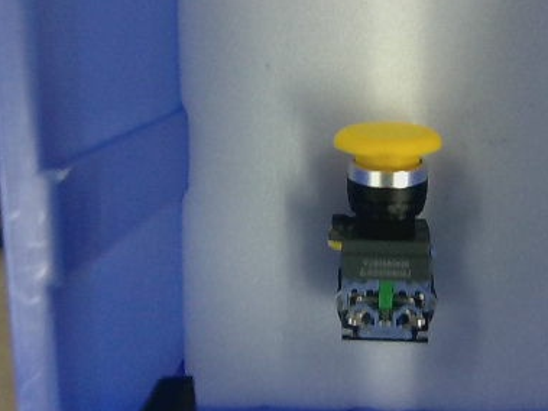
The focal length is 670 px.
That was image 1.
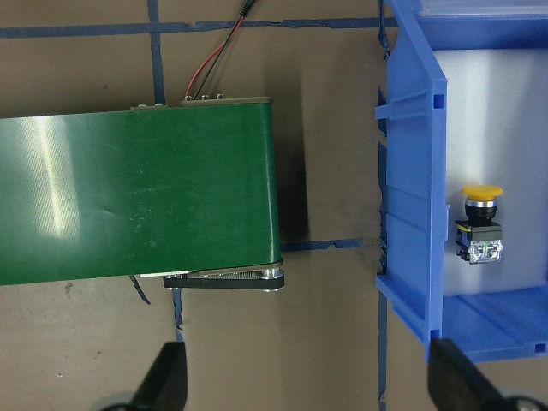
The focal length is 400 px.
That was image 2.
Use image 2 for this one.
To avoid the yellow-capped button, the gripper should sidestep left.
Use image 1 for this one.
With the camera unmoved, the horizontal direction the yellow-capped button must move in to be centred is left.
